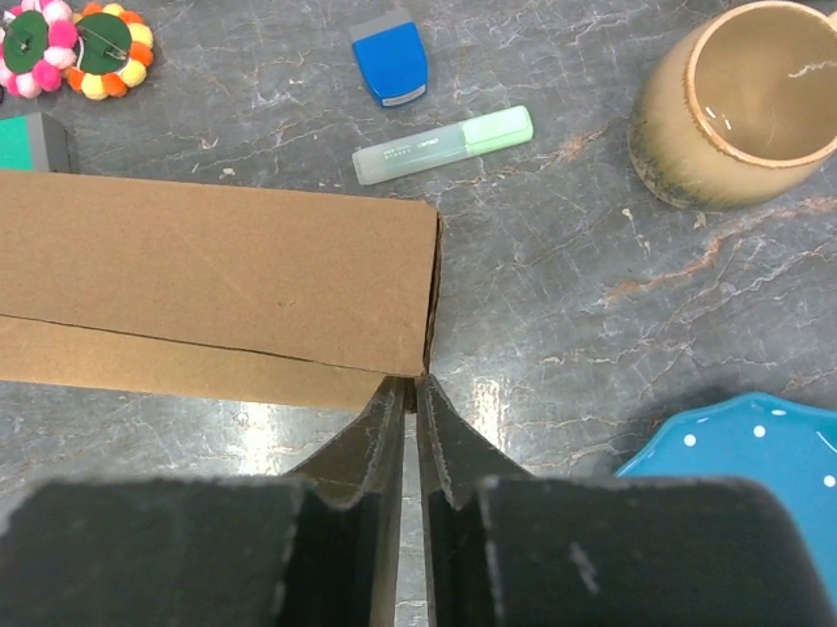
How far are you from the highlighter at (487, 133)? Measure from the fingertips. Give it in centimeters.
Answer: about 22.5 cm
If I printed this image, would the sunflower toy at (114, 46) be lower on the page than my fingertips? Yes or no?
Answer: no
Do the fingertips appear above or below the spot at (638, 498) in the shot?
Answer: above
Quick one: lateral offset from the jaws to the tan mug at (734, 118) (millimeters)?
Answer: 202 mm to the right
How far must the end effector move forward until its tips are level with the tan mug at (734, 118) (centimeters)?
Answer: about 21.6 cm
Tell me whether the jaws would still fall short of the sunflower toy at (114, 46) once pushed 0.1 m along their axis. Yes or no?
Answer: yes
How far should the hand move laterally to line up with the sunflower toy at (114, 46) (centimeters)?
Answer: 19.3 cm to the left
